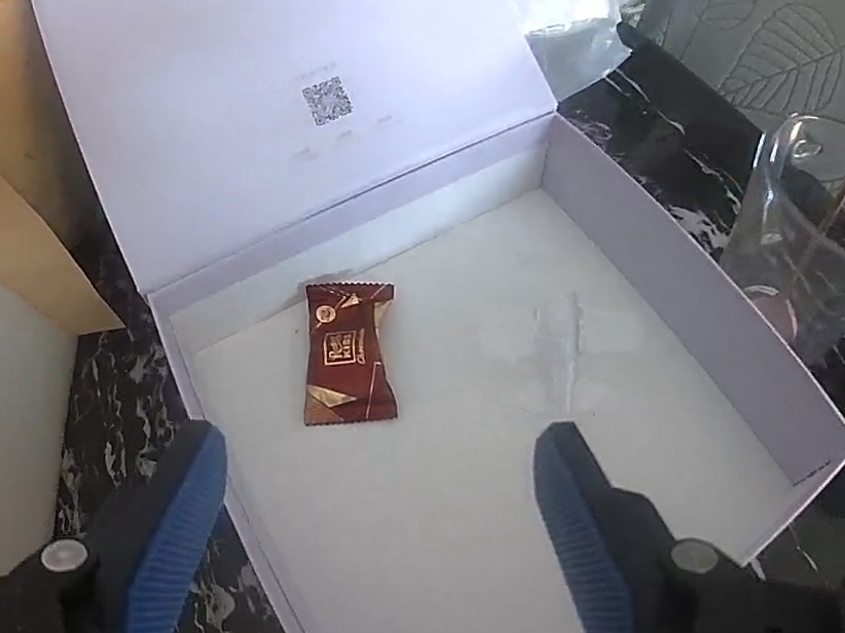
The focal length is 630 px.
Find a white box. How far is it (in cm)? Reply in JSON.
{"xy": [549, 292], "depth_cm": 31.3}
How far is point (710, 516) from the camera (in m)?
0.239
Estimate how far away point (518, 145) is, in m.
0.317
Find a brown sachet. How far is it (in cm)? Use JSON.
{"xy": [350, 389], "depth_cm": 28.2}
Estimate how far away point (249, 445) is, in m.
0.277
